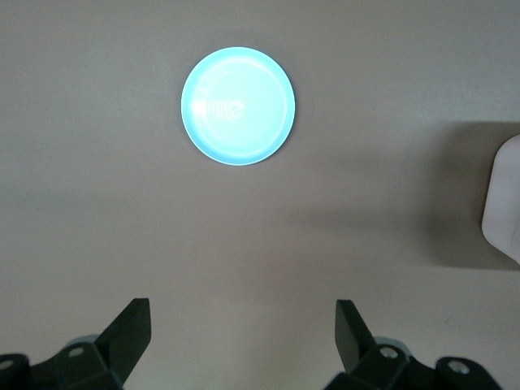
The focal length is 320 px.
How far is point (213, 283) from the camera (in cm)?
59.8
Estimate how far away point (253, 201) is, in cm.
56.0
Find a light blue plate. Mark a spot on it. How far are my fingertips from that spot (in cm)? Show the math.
Where the fingertips would meet: pixel (242, 317), depth ≈ 16.4 cm
Light blue plate: pixel (237, 101), depth ≈ 52.0 cm
Ahead = object depth - fingertip depth = 52.0 - 16.4 = 35.6 cm
Right of the fingertips ≈ -3.1 cm
Down from the fingertips ≈ -22.2 cm
Total distance = sqrt(ahead^2 + right^2 + down^2) = sqrt(35.6^2 + (-3.1)^2 + (-22.2)^2) = 42.1 cm
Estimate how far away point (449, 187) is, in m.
0.540
